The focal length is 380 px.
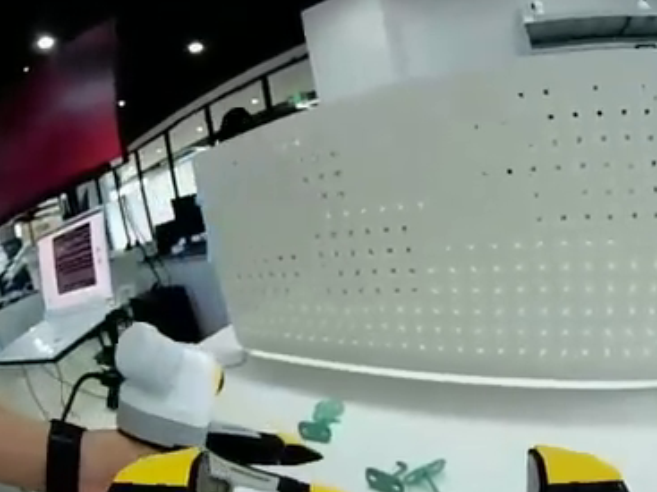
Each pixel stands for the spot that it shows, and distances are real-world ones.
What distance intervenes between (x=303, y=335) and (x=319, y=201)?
0.217 meters

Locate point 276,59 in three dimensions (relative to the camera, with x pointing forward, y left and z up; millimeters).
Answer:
(3883, 622, 2102)

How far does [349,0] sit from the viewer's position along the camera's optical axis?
8.356ft

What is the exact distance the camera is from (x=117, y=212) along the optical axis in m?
5.723

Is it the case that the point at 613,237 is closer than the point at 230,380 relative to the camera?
Yes

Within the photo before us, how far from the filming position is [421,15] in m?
2.535

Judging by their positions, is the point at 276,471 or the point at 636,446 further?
the point at 276,471

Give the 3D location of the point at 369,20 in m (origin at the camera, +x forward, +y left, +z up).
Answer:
(2.505, -0.266, 1.728)

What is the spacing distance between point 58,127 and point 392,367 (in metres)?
0.857

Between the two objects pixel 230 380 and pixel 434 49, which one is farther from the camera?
pixel 434 49

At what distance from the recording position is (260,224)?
0.567 meters

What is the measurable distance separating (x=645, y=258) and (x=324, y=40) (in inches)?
118.26

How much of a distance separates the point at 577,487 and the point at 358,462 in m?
0.329

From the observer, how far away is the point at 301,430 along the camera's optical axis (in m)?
0.401

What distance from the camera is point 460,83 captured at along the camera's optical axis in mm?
353

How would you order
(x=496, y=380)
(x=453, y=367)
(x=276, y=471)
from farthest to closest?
(x=453, y=367) > (x=496, y=380) > (x=276, y=471)

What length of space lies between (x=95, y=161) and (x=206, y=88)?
425.2 cm

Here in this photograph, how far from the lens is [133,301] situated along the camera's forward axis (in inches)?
102.31

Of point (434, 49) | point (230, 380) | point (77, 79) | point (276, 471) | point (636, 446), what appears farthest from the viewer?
point (434, 49)

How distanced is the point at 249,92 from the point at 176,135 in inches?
64.25

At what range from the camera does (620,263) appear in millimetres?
300

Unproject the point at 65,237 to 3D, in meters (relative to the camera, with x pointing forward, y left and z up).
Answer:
(0.840, 0.711, 0.040)

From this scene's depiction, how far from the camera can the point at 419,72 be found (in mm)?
2674
